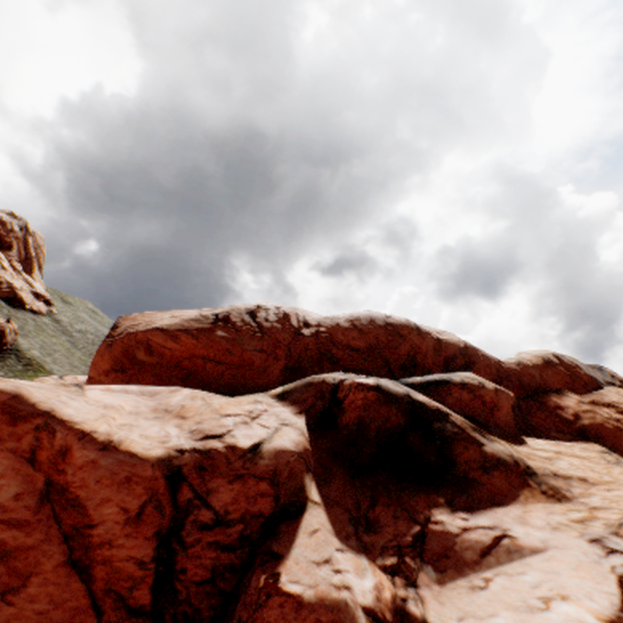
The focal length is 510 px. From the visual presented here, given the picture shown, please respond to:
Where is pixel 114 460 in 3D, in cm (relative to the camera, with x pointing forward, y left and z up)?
(1574, 608, -471)

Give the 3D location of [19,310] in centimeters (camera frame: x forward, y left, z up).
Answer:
(7371, 4048, -37)

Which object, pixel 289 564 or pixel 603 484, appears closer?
pixel 289 564

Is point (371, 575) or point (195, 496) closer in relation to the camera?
point (371, 575)

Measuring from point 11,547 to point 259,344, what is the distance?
14.7 metres

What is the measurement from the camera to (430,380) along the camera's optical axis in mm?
24170

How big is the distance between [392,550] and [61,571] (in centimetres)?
1002

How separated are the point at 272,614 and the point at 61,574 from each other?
6.72m

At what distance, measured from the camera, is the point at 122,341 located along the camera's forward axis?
2768 centimetres

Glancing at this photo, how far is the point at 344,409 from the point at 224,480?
6357mm

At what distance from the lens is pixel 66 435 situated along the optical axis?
15.8m

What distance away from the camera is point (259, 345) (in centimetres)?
2716

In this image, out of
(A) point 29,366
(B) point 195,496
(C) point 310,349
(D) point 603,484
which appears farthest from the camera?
(A) point 29,366

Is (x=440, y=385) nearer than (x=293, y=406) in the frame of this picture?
No

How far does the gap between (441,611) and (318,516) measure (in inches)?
180

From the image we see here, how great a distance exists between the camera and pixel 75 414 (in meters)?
16.8

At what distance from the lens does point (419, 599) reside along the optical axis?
45.3 feet

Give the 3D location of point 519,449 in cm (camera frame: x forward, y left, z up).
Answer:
(2215, -946, -631)

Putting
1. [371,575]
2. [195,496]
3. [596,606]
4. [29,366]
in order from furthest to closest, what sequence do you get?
[29,366] > [195,496] > [371,575] > [596,606]

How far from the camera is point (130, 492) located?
615 inches

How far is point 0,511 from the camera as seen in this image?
1517 centimetres

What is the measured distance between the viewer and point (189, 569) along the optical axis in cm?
1523

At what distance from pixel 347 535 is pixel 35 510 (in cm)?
960
